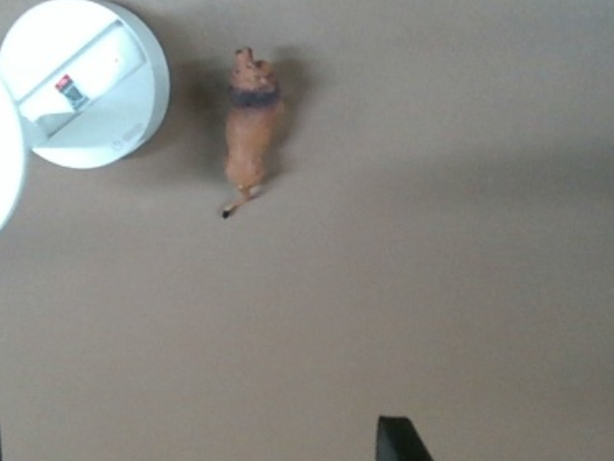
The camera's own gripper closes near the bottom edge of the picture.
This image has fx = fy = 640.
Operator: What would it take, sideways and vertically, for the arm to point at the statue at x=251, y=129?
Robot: 24 mm to the right, 94 mm up
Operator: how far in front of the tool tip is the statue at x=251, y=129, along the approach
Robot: 248 mm
